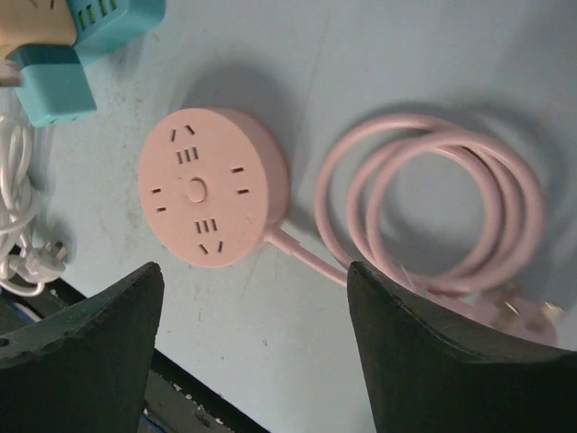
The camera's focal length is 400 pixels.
**Question:** Which horizontal direction should the teal power strip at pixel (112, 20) be moved so that it is in the centre of the image, not off to one side?
**Answer:** right

**Question:** Which direction on screen, down or up, brings the teal plug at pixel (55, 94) to the teal power strip?
**Answer:** up

**Question:** Horizontally in the frame, is the hand to the right or left of the teal plug?
**Answer:** right

